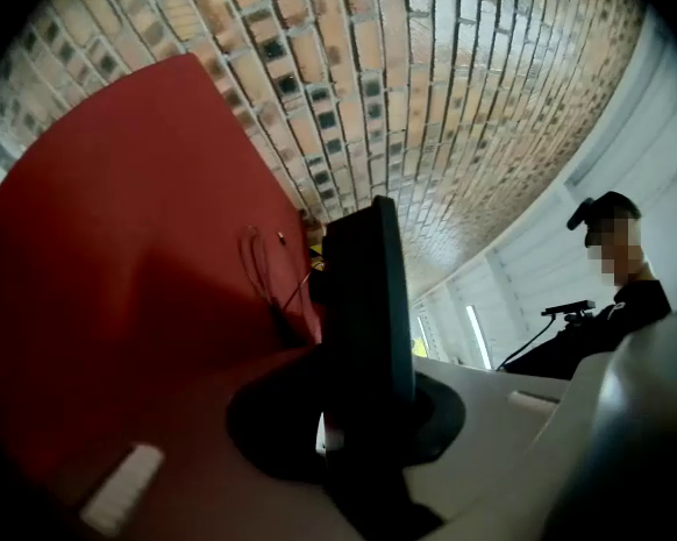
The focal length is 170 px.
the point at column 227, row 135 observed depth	249 mm.
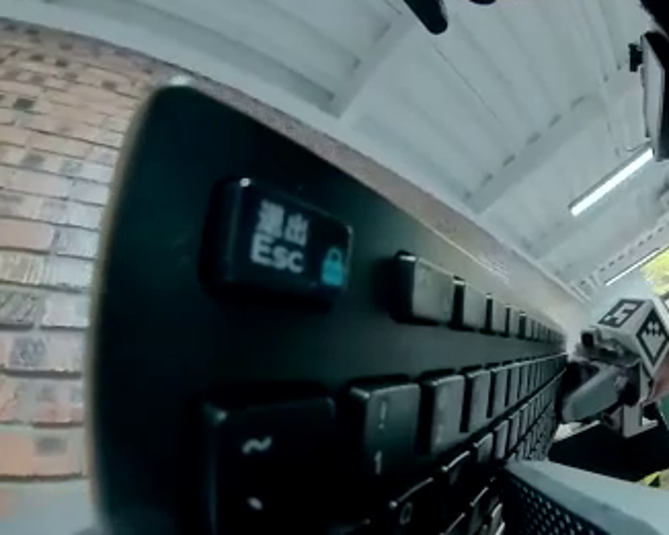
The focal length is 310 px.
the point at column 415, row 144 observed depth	2084 mm.
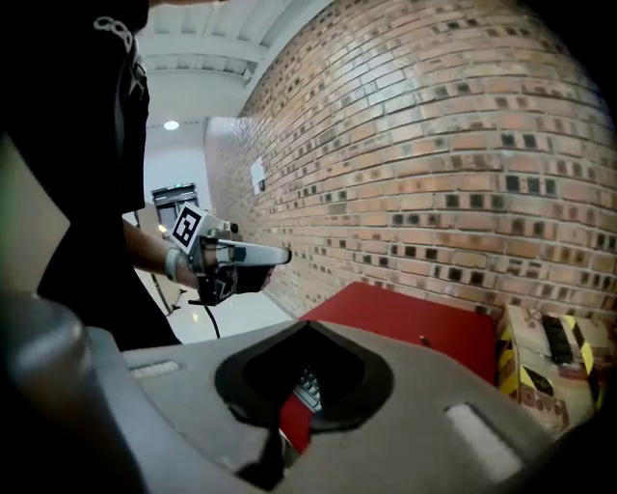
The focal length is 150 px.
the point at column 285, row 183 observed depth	989 mm.
